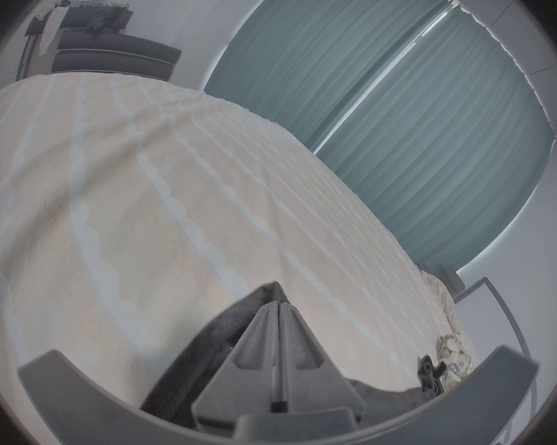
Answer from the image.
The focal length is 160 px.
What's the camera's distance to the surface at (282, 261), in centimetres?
17.0
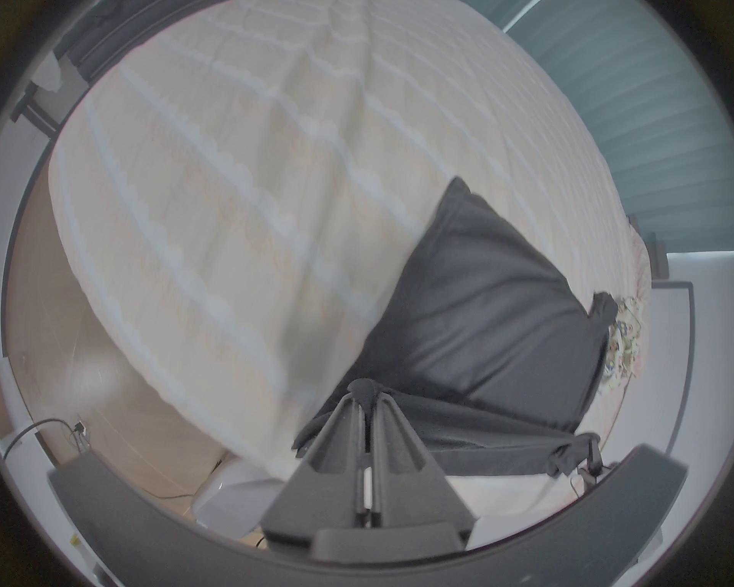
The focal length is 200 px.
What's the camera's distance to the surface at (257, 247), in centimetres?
12.5
